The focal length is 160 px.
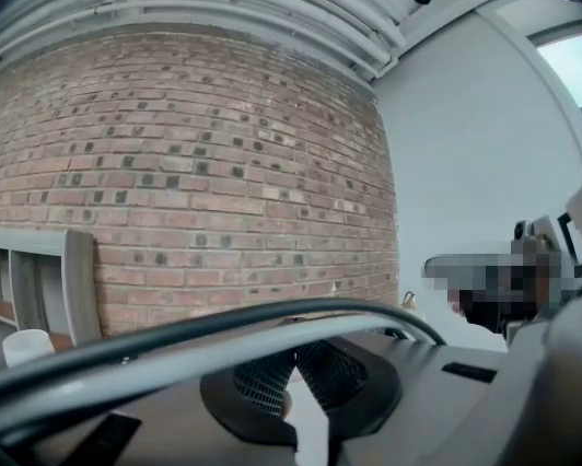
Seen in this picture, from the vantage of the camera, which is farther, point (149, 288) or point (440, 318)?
point (440, 318)

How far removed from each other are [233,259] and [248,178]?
0.278m

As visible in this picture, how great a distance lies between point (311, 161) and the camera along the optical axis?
2.205 feet

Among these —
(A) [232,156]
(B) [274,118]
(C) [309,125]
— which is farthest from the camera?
(C) [309,125]

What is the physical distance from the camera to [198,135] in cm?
48.4

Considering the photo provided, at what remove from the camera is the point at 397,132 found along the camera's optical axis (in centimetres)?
93.0

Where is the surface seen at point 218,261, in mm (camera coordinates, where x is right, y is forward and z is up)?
(-224, 481, -88)

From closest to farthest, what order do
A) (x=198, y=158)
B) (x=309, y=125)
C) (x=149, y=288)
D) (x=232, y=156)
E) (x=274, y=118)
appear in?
(x=149, y=288), (x=198, y=158), (x=232, y=156), (x=274, y=118), (x=309, y=125)

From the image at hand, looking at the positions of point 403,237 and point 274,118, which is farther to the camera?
point 403,237

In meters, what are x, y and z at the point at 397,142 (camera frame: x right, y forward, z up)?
(0.722, 0.936, 0.623)

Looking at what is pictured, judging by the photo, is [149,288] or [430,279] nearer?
[149,288]

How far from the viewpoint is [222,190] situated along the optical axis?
1.664 feet

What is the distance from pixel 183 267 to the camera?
0.435 metres

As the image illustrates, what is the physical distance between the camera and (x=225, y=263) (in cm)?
49.1

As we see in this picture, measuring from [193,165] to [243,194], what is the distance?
0.191 m

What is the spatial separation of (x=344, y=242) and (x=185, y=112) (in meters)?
0.814

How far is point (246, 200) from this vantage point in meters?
0.539

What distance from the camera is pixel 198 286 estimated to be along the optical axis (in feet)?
1.469

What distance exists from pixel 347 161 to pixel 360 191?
16.7 cm

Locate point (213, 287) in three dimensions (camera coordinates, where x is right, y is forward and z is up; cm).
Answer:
(-23.8, 46.7, -16.5)

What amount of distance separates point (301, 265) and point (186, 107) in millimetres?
730

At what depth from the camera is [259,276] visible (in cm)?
53.2

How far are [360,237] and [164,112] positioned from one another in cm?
96.0
